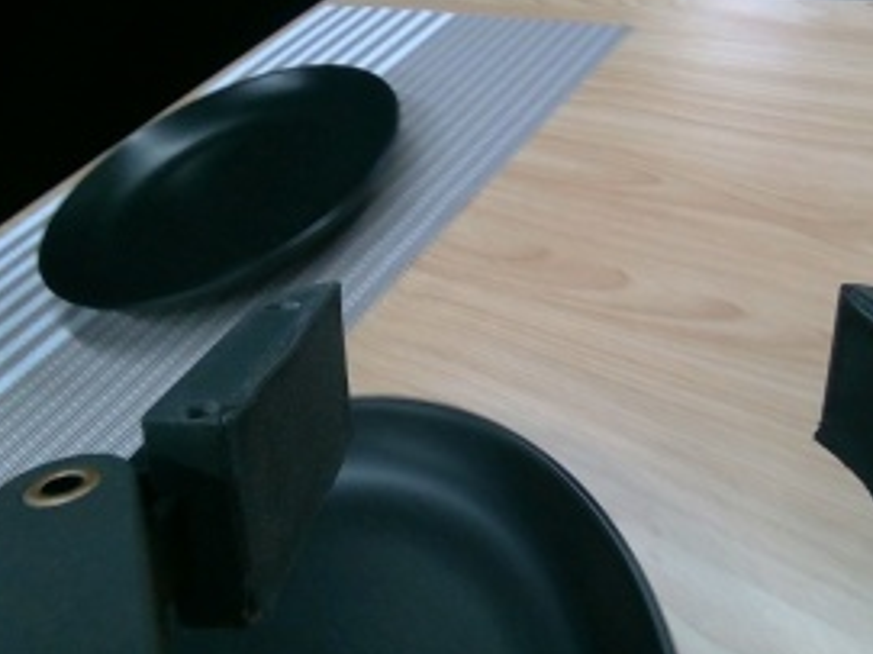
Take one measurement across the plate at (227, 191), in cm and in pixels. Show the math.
Physical span ≈ 20.3 cm
Edges: (40, 272), (398, 111)
Span in the image = sqrt((398 - 40)^2 + (272 - 111)^2) = 393 px
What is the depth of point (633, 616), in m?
0.167
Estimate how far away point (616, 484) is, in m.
0.232
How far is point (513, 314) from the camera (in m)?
0.297
